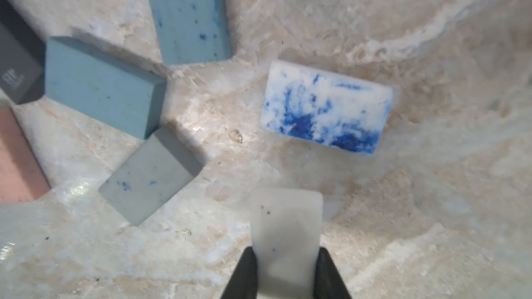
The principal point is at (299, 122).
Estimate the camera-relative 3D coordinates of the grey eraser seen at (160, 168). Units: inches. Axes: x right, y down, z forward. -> [-2.2, 0.7, 4.1]
